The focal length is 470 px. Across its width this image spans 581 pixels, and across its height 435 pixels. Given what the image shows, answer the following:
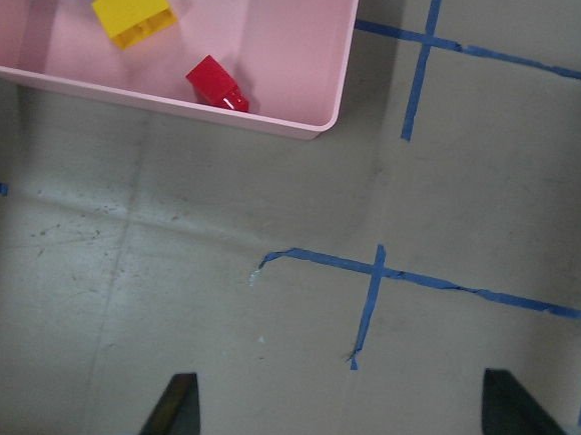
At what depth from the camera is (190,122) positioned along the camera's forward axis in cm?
46.5

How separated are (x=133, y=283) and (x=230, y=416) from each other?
16.3 cm

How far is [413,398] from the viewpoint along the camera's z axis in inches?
18.33

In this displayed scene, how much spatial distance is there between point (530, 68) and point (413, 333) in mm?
294

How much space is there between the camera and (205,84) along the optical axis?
0.431 m

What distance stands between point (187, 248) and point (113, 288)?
0.083 metres

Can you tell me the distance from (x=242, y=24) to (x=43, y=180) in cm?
25.0

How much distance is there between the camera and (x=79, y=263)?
1.524ft

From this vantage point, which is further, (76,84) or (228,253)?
(228,253)

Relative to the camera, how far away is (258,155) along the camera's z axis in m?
0.464

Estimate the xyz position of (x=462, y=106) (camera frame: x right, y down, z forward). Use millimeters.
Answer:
(173, -112, 465)

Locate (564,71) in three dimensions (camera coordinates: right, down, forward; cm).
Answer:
(27.9, -14.9, 46.5)

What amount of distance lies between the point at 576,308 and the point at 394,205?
214 millimetres

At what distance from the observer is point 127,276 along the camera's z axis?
465mm

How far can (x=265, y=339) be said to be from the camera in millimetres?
465

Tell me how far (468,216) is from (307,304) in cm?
18.5

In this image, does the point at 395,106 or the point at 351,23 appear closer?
the point at 351,23

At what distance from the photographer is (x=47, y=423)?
18.31 inches

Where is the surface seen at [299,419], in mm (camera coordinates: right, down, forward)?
(9, 202, 465)

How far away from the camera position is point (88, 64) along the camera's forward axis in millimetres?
463

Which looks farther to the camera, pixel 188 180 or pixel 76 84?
pixel 188 180
